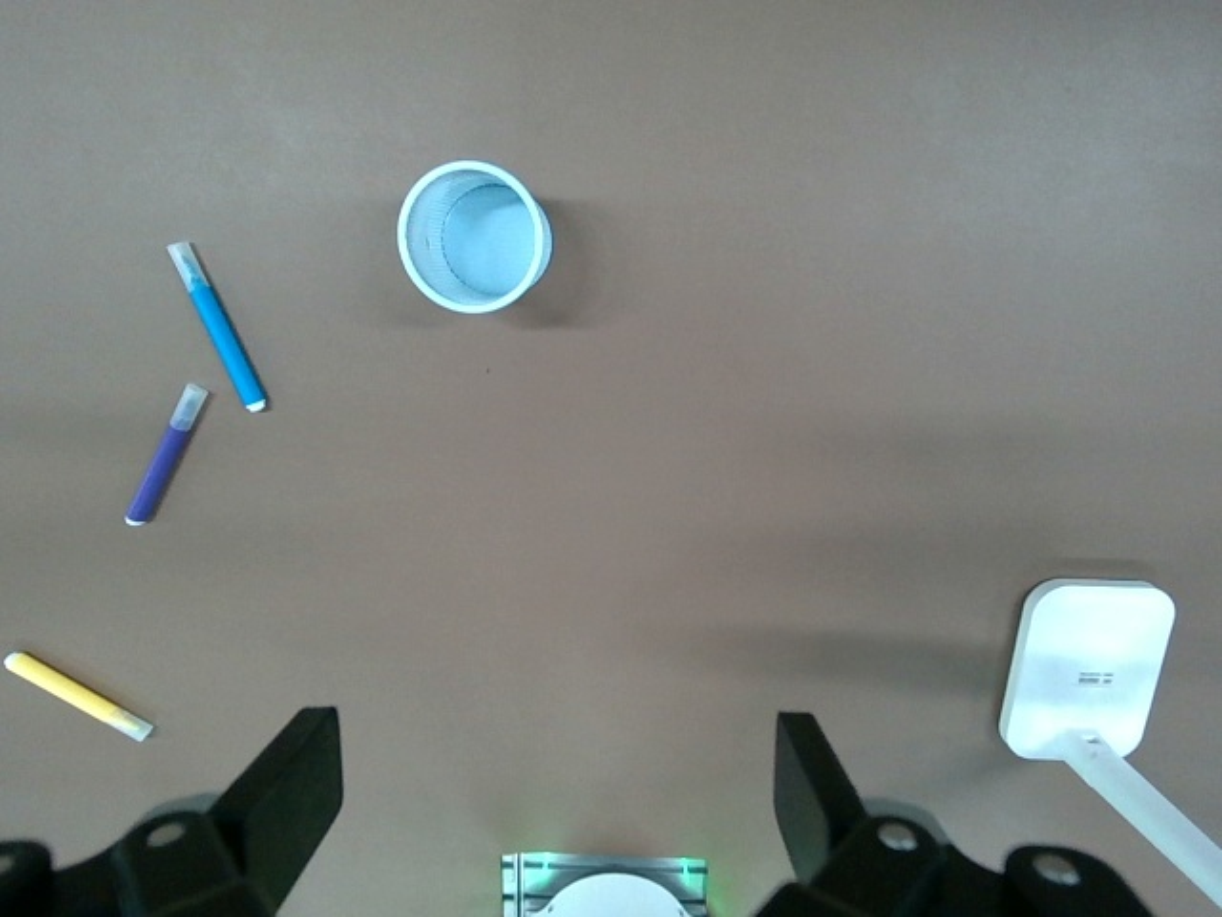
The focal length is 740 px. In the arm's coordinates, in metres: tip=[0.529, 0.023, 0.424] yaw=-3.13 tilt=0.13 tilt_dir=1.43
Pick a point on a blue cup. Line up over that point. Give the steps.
Blue cup: pixel (472, 228)
Where the gripper would land: (606, 403)
Offset right in the picture ≈ -0.096 m
Offset up in the picture ≈ 0.131 m
Picture right, in the arm's axes = (cos(yaw), sin(yaw)) = (cos(-3.13), sin(-3.13)) = (-1.000, -0.012)
Picture up, in the arm's axes = (-sin(yaw), cos(yaw)) = (0.012, -1.000)
Move = offset right × picture right + offset up × picture up = -0.096 × (-1.000, -0.012) + 0.131 × (0.012, -1.000) = (0.098, -0.130) m
New position = tip + move = (0.529, 0.023) + (0.098, -0.130) = (0.627, -0.107) m
Length of the move = √(0.098² + (-0.130)²) = 0.163 m
Already lined up (within 0.02 m)? 0.163 ≥ 0.02, so no
